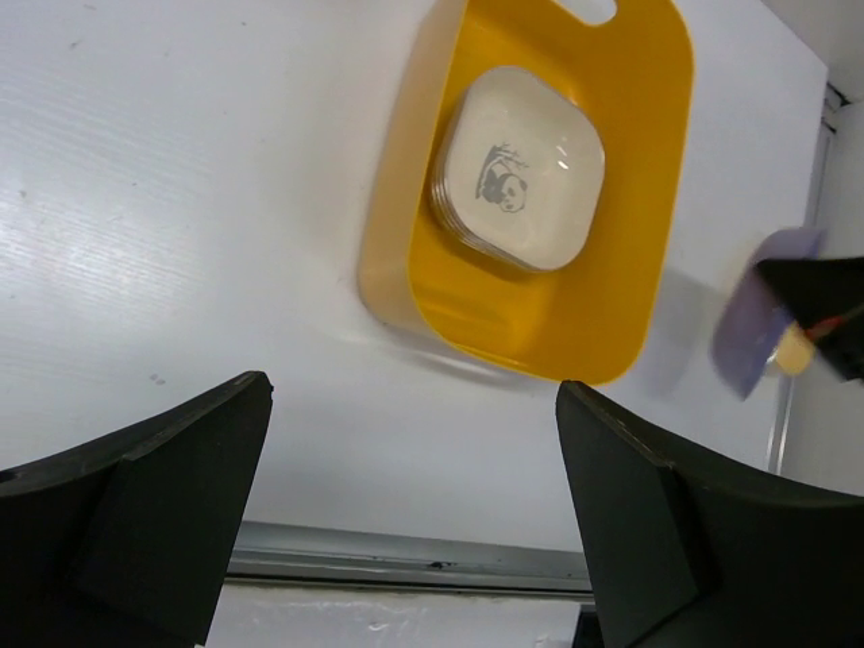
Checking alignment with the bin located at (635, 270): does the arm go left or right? Right
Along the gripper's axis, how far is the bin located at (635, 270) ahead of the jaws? ~22.0 centimetres
